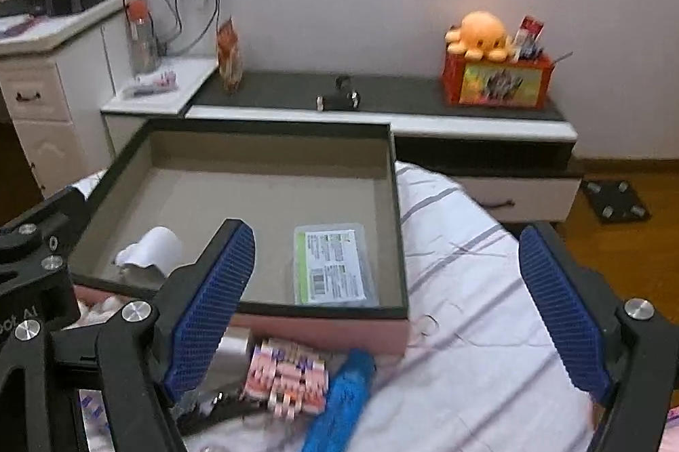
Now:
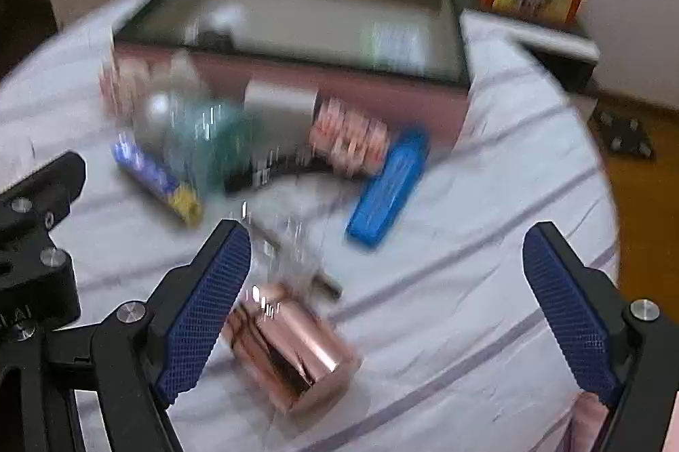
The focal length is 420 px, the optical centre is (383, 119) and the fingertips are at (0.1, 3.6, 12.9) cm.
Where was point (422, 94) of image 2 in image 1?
[356, 329]
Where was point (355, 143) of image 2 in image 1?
[289, 395]
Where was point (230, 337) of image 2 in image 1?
out of view
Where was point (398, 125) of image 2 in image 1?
[339, 353]
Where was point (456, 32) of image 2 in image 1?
[396, 228]
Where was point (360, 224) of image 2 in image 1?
out of view
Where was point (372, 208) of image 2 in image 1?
[317, 448]
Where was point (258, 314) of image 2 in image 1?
out of view
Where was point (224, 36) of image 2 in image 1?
[149, 271]
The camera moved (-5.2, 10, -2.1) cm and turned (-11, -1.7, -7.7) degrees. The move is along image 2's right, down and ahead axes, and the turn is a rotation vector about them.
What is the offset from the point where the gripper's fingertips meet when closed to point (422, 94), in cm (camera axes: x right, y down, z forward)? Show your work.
Same point in image 1: (356, 329)
Lens distortion: too large to triangulate
Depth ≈ 28.6 cm
Right of the camera = (x − centre x) × depth / focal length = (422 − 383) × 28.6 / 420 = 2.7 cm
Down from the camera = (y − centre y) × depth / focal length = (94 − 119) × 28.6 / 420 = -1.7 cm
From the fingertips = (right, down, depth) − fingertips = (2.7, -1.7, 28.6) − (0.1, 3.6, 12.9) = (2.6, -5.3, 15.7) cm
Between the fingers? no
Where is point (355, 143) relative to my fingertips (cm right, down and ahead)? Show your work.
Same point in image 1: (289, 395)
Lens distortion: too large to triangulate
Depth ≈ 26.2 cm
Right of the camera = (x − centre x) × depth / focal length = (355 − 383) × 26.2 / 420 = -1.7 cm
Down from the camera = (y − centre y) × depth / focal length = (143 − 119) × 26.2 / 420 = 1.5 cm
From the fingertips = (right, down, depth) − fingertips = (-1.7, 1.5, 26.2) − (0.1, 3.6, 12.9) = (-1.8, -2.1, 13.3) cm
Between the fingers? no
